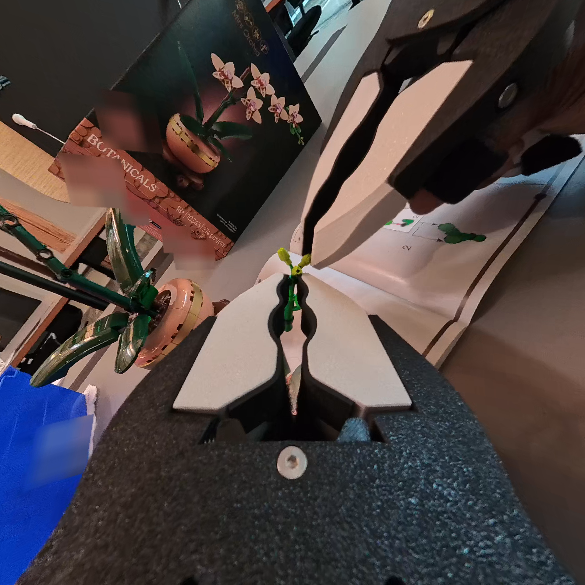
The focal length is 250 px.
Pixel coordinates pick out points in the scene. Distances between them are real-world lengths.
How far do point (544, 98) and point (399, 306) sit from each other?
108 mm

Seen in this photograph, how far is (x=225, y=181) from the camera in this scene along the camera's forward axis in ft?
1.043

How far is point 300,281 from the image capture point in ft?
0.387

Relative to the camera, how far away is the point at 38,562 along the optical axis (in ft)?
0.136

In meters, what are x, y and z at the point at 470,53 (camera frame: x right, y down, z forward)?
(0.057, -0.076, 0.078)

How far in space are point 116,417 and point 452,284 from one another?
166mm

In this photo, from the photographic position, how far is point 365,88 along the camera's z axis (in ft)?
0.386

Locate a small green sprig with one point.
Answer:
(289, 303)

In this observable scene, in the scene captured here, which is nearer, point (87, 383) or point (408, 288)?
point (408, 288)

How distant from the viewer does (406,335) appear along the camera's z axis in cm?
14.7

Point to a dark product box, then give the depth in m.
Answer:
(202,126), 0.284 m

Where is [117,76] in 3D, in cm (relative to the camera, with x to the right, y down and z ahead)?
(-22.5, -27.9, 31.6)

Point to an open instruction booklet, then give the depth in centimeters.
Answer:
(411, 285), 16.2 centimeters

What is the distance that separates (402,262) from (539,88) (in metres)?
0.101

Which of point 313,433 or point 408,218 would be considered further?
point 408,218

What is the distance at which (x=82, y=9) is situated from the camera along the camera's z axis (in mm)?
292

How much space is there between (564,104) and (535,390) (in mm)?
117

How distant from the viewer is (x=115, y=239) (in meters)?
0.202

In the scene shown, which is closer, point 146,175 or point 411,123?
point 411,123

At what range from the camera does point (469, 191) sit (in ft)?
0.352
